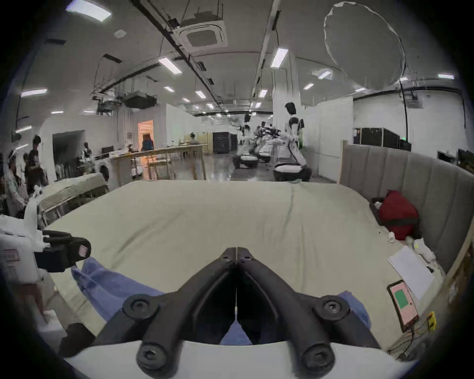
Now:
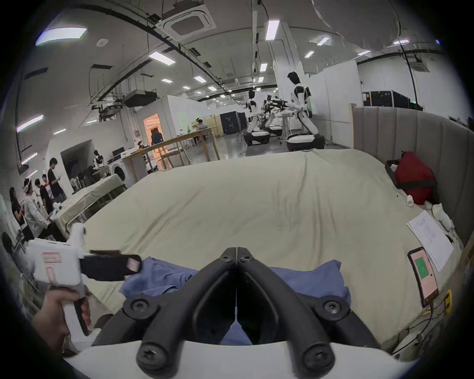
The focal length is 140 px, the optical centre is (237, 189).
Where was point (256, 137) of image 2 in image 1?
[245, 161]
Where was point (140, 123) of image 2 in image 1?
[134, 126]
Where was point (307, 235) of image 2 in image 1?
[292, 266]
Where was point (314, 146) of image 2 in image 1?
[300, 177]
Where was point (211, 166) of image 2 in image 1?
[201, 185]
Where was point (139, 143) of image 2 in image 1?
[129, 146]
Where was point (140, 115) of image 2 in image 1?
[136, 117]
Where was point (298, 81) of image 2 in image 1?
[294, 112]
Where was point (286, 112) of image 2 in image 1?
[277, 140]
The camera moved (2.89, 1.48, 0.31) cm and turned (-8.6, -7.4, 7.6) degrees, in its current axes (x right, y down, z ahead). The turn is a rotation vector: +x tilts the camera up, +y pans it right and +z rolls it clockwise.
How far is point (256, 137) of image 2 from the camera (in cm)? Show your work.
In image 1: (245, 161)
Lens distortion: small
Corrected for the turn = (245, 161) rotated by (8.6, 7.4, -7.6) degrees = (259, 136)
Parallax in x = 259 - 256 = 3 px, too small to triangulate
Depth ≈ 352.7 cm
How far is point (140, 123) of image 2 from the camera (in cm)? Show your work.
In image 1: (134, 126)
Lens distortion: too large to triangulate
Depth ≈ 609.4 cm
